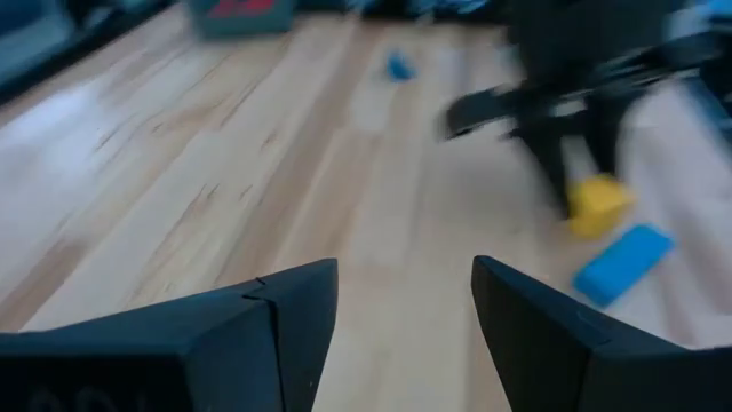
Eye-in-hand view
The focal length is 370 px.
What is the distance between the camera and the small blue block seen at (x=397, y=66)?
Estimated at 44 centimetres.
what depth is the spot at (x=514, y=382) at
It's about 8 centimetres away.
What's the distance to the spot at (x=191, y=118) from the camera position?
Estimated at 38 centimetres.
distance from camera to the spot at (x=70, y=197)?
I'd estimate 30 centimetres.
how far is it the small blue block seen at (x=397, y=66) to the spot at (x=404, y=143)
The distance is about 13 centimetres.
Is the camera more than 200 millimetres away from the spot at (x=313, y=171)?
yes
